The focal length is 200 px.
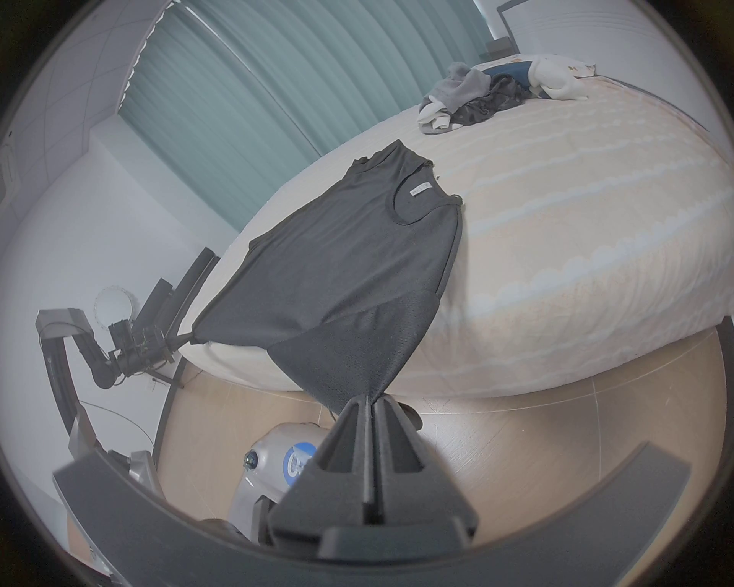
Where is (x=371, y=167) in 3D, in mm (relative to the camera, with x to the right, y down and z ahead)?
(10, -284, 404)

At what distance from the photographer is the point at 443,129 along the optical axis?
36.6cm

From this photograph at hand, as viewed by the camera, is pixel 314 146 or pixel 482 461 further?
pixel 314 146

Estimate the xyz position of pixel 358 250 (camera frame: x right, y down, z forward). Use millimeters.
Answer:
(-11, -55, 251)

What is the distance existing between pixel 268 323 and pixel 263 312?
0.116 ft

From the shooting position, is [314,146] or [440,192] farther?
[314,146]

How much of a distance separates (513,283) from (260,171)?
2.40 meters

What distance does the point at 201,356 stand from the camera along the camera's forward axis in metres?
0.45

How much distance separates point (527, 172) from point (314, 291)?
1.009ft

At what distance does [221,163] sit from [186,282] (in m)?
1.39

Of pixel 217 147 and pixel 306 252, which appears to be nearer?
pixel 306 252

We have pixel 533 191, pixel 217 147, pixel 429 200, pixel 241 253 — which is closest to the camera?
pixel 533 191

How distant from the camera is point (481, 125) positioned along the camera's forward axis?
30.6cm

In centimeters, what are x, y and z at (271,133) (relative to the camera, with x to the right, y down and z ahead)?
(-87.6, -147.3, 141.0)

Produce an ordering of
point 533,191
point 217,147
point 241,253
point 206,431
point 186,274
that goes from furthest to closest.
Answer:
point 186,274 → point 217,147 → point 206,431 → point 241,253 → point 533,191

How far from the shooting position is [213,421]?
91.8cm

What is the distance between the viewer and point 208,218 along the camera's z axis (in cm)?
206.1

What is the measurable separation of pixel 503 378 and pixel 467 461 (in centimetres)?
33.7

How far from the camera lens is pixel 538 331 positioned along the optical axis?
129 mm

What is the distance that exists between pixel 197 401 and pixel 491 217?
2017 millimetres

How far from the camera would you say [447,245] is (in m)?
0.17

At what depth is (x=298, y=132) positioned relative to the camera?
1.41 meters

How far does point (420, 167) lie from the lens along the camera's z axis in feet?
0.98
